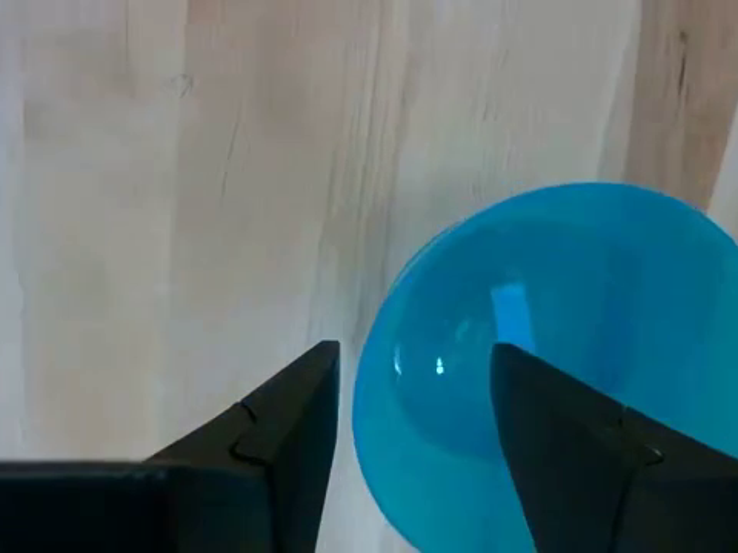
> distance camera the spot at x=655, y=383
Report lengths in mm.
174 millimetres
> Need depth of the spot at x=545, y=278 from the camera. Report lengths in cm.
16.8 centimetres
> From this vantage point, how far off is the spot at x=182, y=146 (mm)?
152 millimetres
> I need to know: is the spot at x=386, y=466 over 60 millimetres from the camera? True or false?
True
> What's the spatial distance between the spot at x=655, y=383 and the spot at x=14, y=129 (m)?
0.223 metres
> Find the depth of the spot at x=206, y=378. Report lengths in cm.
16.9 centimetres
